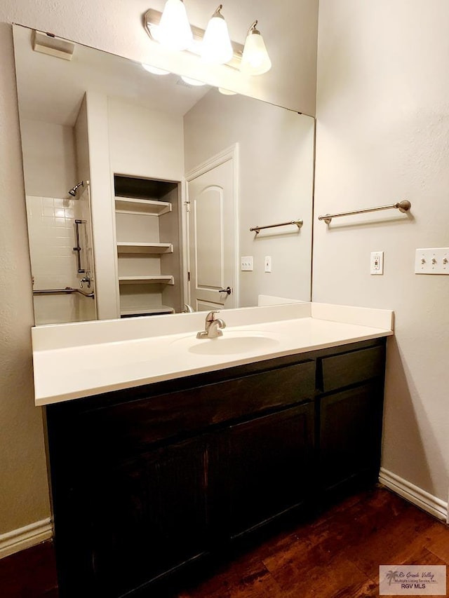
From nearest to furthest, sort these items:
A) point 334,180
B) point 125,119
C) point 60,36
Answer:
point 60,36
point 125,119
point 334,180

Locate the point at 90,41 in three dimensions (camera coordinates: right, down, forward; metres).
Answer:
(-0.51, -0.98, 1.24)

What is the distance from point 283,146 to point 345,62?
19.1 inches

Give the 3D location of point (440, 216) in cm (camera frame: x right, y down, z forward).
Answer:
(88, -34, 133)

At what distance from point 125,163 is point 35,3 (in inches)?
22.4

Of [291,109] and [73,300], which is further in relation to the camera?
[291,109]

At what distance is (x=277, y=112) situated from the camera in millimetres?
1776

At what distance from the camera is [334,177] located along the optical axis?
69.8 inches

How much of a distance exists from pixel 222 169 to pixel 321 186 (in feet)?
1.90

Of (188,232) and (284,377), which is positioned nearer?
(284,377)

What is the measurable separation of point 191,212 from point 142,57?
0.66 meters

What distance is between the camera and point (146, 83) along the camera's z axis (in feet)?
4.63

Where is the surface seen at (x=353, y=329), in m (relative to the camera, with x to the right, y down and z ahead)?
(0.64, 0.15, 1.61)

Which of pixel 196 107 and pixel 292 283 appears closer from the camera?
pixel 196 107

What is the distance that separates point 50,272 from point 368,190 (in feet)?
4.89

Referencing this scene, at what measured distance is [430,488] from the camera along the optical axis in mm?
1461

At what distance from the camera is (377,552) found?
49.4 inches

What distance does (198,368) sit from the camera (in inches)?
40.1

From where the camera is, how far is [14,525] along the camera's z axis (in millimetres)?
1277

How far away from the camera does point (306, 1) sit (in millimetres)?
1732

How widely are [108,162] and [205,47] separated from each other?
663 mm

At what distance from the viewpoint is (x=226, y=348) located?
4.96 ft

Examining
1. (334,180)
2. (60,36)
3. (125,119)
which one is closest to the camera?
(60,36)
